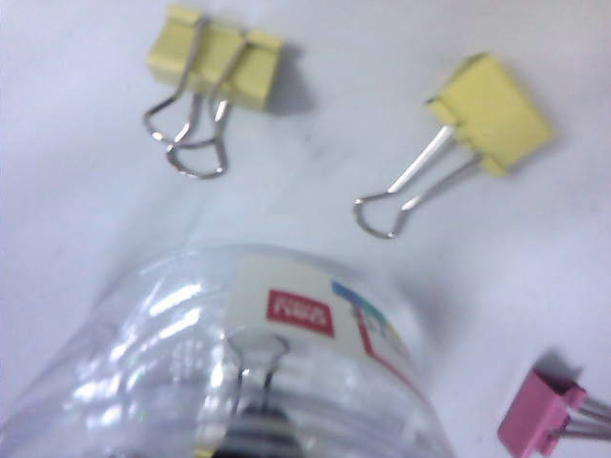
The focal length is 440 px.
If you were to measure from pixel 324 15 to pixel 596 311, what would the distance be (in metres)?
0.11

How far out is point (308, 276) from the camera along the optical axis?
0.11 metres

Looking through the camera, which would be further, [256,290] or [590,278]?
[590,278]

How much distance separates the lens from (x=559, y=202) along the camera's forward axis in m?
0.12

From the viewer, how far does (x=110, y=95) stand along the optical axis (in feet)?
0.34

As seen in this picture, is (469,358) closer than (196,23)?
No

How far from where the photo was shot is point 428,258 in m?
0.12

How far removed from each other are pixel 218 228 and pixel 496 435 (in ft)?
0.36

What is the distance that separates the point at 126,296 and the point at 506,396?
0.12 m

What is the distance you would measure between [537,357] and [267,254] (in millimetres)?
87

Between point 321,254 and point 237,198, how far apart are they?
0.03 m

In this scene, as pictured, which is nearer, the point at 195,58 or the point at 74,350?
the point at 195,58

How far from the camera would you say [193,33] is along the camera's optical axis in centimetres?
9.6

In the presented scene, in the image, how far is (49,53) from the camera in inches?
3.92

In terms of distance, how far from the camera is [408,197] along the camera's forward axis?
113 millimetres

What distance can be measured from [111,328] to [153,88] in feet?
0.20

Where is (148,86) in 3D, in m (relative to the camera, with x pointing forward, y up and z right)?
(0.102, 0.033, -0.036)

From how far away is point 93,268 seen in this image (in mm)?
117

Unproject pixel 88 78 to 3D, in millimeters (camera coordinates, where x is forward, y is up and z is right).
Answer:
(102, 35, -50)

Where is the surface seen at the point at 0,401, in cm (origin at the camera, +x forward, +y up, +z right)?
(13.0, -5.1, -9.0)

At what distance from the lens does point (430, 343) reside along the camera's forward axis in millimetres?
128
